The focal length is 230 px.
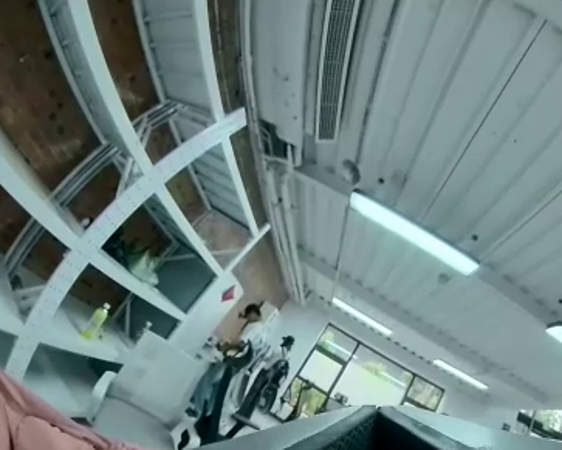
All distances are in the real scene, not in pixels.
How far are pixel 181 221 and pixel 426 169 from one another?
5.910ft

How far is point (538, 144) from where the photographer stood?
3.083ft

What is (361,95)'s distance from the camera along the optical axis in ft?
5.869

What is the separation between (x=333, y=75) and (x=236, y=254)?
5.022 feet

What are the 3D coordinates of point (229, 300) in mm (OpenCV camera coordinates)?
(-522, 708, 2296)

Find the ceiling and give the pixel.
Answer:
(490, 84)

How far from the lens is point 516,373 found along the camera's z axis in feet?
6.792

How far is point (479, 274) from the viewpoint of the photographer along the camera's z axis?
64.48 inches

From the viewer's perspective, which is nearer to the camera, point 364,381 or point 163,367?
point 163,367

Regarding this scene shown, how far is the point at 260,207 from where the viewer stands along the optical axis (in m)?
3.263

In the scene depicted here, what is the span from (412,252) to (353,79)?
189.4 cm

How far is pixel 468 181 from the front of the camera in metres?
1.484

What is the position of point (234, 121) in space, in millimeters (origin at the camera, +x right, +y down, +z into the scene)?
(-275, -576, 1389)

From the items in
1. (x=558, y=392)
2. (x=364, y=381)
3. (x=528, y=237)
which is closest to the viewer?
(x=528, y=237)

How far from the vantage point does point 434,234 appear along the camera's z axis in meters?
1.602

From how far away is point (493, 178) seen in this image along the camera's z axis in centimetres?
130.7

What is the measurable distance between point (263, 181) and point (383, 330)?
3336 millimetres

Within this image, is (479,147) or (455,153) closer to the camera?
(479,147)
